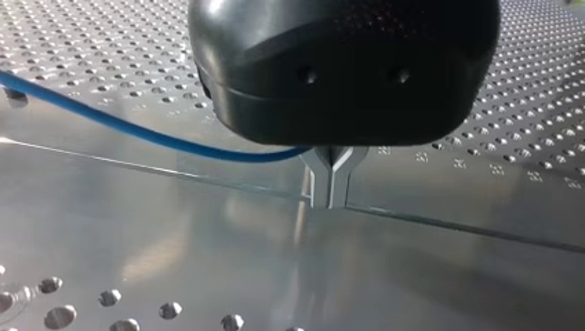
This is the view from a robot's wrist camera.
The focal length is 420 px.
Q: Between the surface at 511,269 and the surface at 3,124, which is at greater depth? Reply in plain English.
A: The surface at 3,124 is more distant.
Q: Between the surface at 511,138 and the surface at 197,224, which is at greater depth? Reply in plain English.
A: The surface at 511,138 is more distant.
Q: Between the surface at 200,133 and the surface at 462,301, which is at greater depth? Reply in plain English.
A: The surface at 200,133 is more distant.
Q: Please tell me the depth of the surface at 505,299 as seen from the camera. Reply in plain English.
A: The surface at 505,299 sits about 5.9 inches away.
Q: What is the Euclidean distance between the surface at 3,124 and the surface at 200,133? Reply in plain English.
A: Roughly 3.8 inches.
